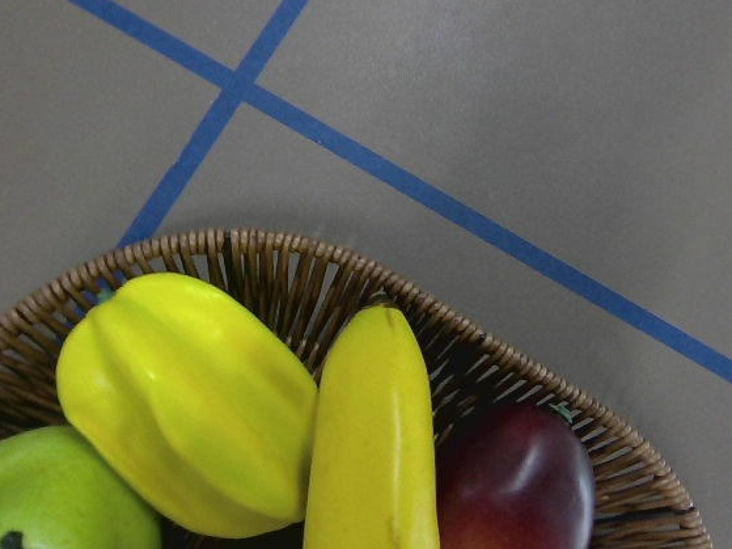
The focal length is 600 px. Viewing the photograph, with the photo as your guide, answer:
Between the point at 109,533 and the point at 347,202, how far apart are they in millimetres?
160

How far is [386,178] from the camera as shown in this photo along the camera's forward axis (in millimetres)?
282

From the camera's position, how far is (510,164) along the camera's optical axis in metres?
0.29

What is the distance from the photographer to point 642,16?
0.31m

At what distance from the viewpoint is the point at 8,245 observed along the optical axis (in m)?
0.26

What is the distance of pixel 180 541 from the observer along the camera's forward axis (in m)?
0.23

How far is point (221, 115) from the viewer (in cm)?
27.6

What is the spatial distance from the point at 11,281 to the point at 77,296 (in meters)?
0.06

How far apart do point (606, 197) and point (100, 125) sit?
24.0cm

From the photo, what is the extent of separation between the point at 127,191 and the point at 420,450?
0.18 m

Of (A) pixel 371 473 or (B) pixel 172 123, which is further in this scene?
(B) pixel 172 123

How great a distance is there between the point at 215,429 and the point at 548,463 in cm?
11.6

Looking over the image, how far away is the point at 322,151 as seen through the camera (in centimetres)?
28.0

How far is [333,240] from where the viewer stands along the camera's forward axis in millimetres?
276

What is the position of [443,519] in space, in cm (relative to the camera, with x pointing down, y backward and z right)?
(8.4, -21.0, 2.7)

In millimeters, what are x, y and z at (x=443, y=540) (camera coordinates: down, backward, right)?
(90, -207, 26)

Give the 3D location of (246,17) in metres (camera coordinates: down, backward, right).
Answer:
(-0.121, -0.283, -0.056)

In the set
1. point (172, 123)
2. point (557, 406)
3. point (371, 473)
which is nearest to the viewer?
point (371, 473)

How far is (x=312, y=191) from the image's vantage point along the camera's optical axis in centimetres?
27.7

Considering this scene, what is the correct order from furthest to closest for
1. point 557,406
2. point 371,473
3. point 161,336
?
point 557,406 → point 161,336 → point 371,473

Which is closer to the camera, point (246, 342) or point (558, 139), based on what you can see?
point (246, 342)

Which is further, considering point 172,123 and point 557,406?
point 172,123

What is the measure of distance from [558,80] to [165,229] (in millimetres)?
204
